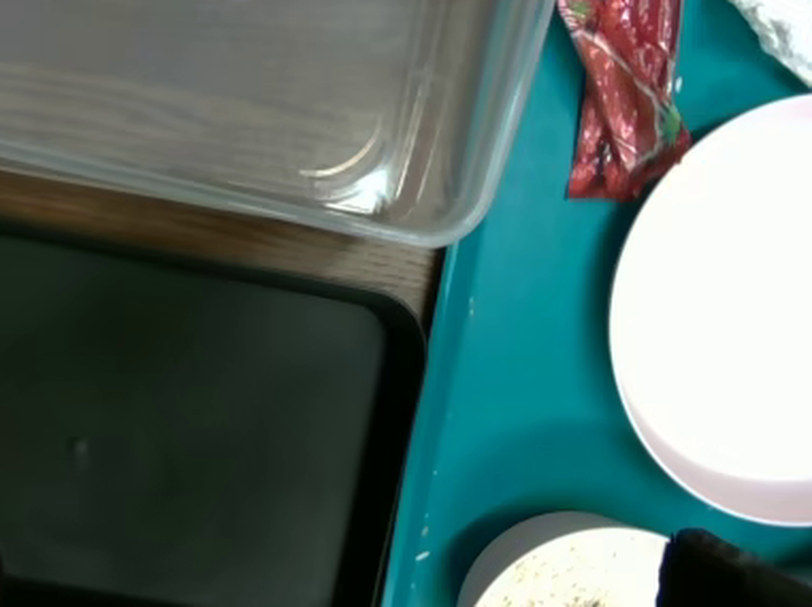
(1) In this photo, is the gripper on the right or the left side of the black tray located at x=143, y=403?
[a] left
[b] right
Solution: b
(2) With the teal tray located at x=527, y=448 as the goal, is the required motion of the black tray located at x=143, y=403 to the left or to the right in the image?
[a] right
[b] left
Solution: a
